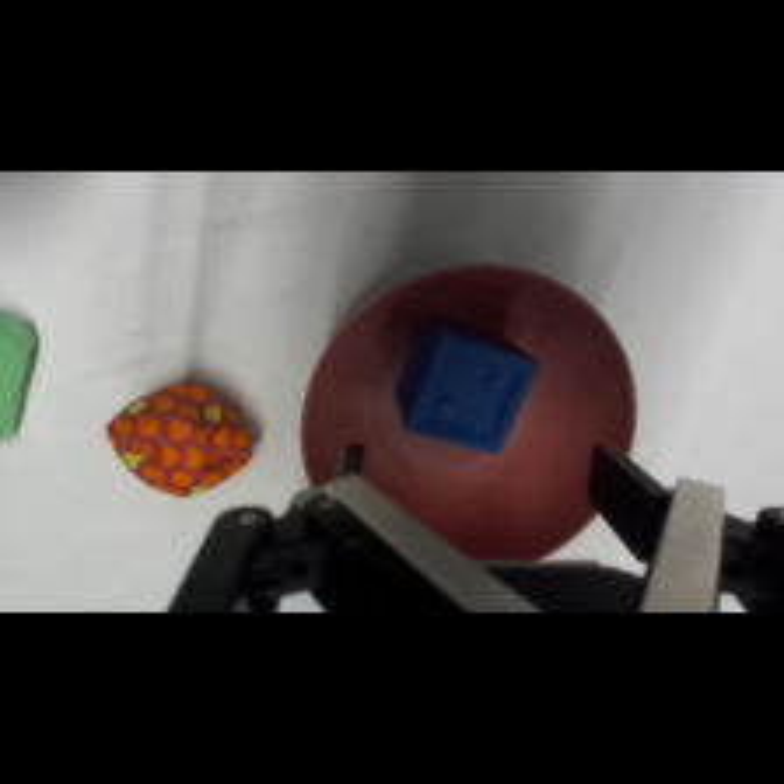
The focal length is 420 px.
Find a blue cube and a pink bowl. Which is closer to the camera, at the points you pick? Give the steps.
Blue cube: at (463, 390), depth ~ 22.0 cm
Pink bowl: at (579, 376), depth ~ 24.2 cm
Compare the depths: 22.0 < 24.2
Closer: blue cube
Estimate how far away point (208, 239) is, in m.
0.242
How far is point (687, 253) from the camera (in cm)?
26.2
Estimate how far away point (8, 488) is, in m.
0.275
